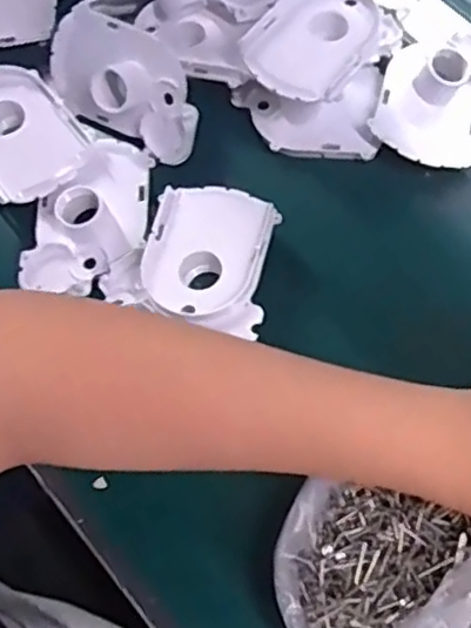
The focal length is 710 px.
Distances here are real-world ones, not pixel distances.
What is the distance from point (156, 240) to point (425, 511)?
205mm

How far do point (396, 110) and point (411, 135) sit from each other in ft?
0.06

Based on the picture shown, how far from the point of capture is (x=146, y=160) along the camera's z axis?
44.9 cm

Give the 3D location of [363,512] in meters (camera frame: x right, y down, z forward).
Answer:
(0.064, 0.096, 0.345)

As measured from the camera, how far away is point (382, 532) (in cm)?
34.2

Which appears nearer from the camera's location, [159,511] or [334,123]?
[159,511]

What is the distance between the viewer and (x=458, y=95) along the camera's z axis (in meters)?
0.43

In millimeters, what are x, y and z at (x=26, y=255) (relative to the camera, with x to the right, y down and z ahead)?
(-117, -35, 432)

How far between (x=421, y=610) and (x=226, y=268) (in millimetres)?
202

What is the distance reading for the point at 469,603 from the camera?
1.023ft

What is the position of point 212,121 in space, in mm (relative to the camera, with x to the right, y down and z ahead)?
(-12, -120, 446)

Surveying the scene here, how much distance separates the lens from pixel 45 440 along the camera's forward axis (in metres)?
0.33

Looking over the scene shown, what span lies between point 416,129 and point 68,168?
8.34 inches

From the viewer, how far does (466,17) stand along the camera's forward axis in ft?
1.61

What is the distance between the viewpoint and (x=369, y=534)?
0.34 meters

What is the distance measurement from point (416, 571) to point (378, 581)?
0.02 meters

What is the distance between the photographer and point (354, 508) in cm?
34.6

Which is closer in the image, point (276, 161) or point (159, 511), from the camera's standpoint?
point (159, 511)

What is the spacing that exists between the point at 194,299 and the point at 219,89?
0.456 feet

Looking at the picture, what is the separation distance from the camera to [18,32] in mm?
490
